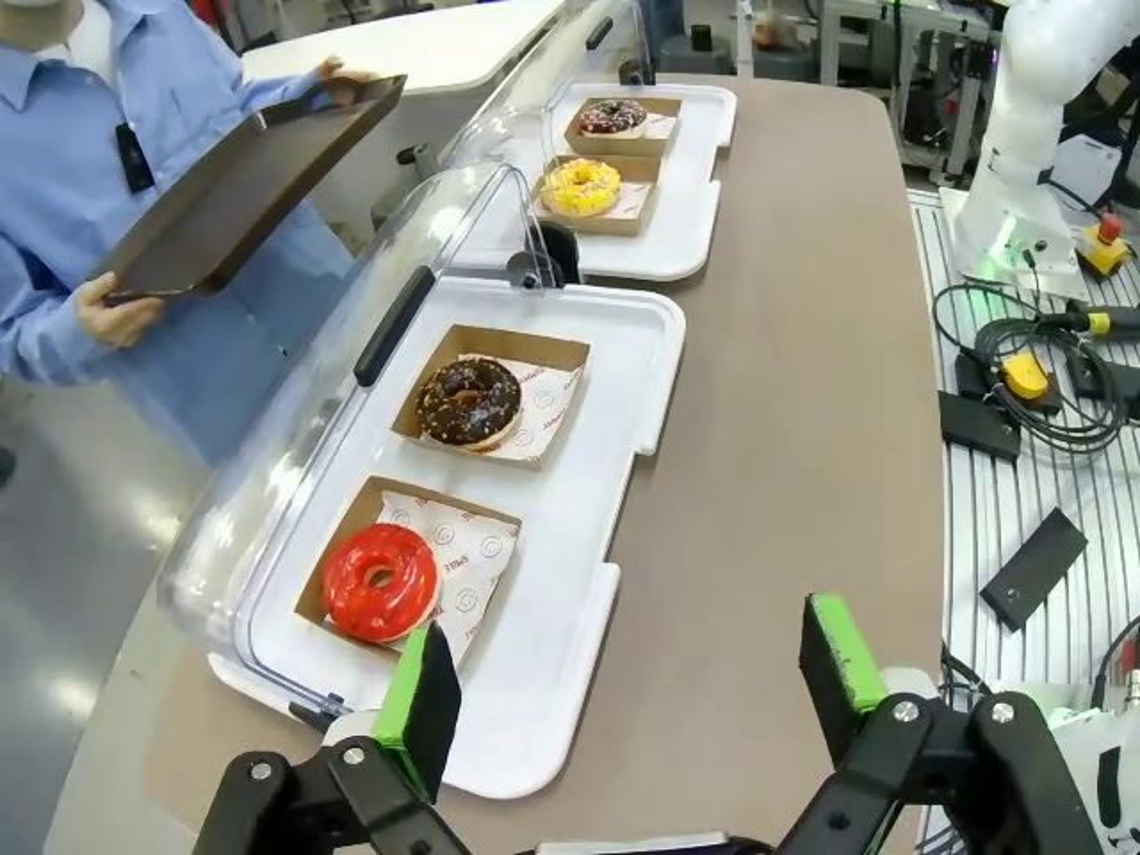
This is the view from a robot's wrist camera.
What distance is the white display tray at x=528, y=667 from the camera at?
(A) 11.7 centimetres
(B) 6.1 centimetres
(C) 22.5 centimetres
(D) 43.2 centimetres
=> D
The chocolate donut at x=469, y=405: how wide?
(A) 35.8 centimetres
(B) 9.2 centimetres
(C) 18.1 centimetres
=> B
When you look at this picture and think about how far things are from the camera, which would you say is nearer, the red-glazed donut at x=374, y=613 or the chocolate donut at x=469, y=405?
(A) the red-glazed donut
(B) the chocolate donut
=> A
